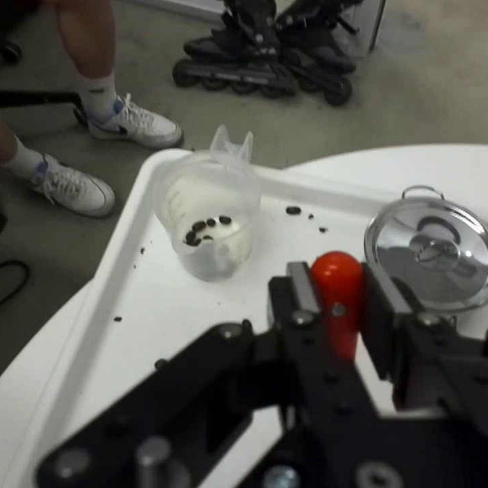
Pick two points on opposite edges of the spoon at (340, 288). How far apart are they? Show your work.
Physical size: about 3.5 cm
Endpoints: (331, 251), (355, 347)
Apparent size = sqrt((355 - 331)^2 + (347 - 251)^2) = 99 px
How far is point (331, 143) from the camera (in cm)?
145.4
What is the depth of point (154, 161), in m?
0.463
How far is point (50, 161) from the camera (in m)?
1.235
